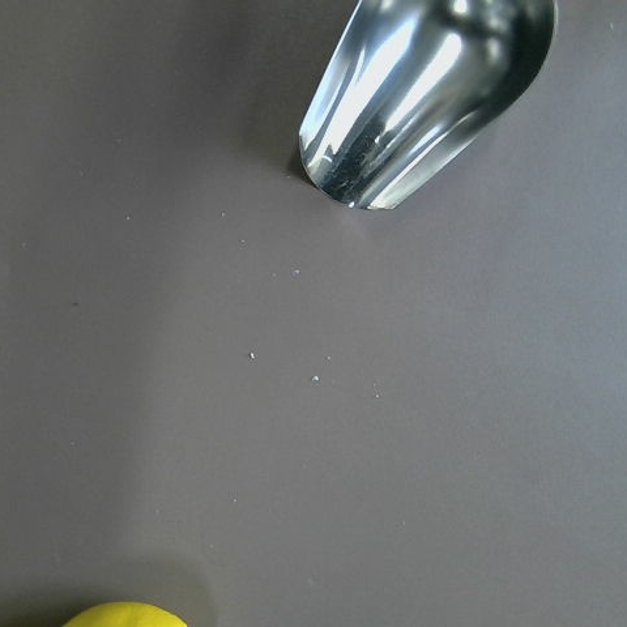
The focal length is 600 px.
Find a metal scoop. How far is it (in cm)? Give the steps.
Position in the image: (419, 98)
Opposite edges: (336, 48), (492, 122)
Apparent span = √((492 - 336)² + (122 - 48)²) = 173 px
Real span ≈ 9.1 cm
Distance from the camera = focal length × real span / apparent span = 600 × 9.1 / 173 = 31.6 cm
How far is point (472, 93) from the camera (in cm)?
31.9
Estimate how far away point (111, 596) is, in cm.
36.5
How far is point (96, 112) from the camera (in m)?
0.343
